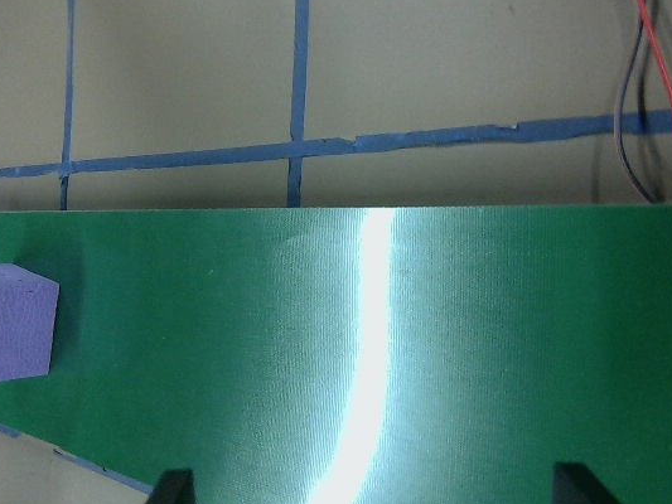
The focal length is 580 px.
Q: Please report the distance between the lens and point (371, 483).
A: Looks like 23.7 centimetres.
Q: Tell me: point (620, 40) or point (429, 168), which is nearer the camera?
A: That would be point (620, 40).
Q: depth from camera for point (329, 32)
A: Looks like 33.4 centimetres.
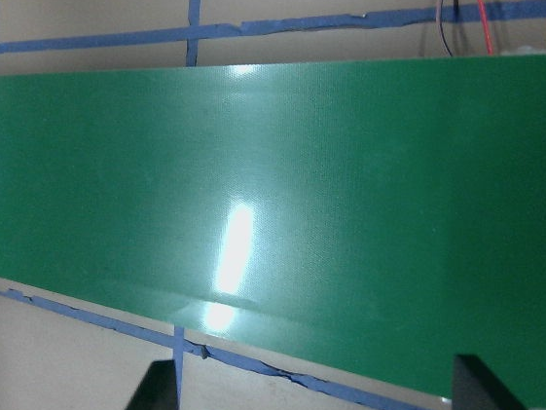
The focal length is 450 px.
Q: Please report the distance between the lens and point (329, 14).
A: Looks like 28.6 centimetres.
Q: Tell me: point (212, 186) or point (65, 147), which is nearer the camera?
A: That would be point (212, 186).
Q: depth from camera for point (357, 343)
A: Looks like 22.0 centimetres.
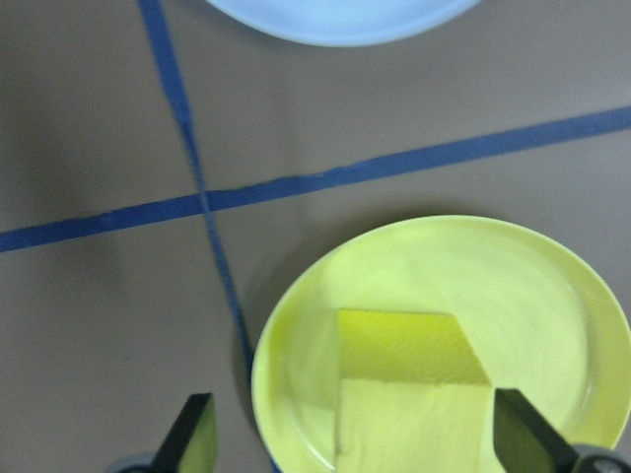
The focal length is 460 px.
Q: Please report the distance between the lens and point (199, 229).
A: Looks like 22.9 centimetres.
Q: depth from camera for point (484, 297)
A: Looks like 22.9 centimetres.
